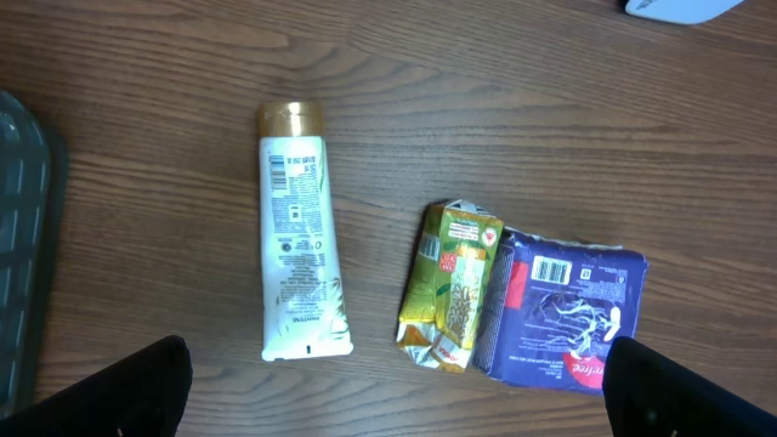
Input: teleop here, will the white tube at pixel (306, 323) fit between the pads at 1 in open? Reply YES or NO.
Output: NO
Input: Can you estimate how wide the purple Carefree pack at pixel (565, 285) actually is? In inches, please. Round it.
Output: 5 in, roughly.
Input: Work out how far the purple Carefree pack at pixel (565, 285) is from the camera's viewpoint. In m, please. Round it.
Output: Its depth is about 0.32 m.
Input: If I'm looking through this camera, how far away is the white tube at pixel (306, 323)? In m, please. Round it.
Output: Depth: 0.32 m.
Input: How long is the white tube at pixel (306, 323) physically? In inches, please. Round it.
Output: I'd put the white tube at pixel (306, 323) at 8 in.
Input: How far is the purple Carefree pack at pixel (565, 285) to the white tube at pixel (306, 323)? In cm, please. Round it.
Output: Roughly 21 cm in a straight line.
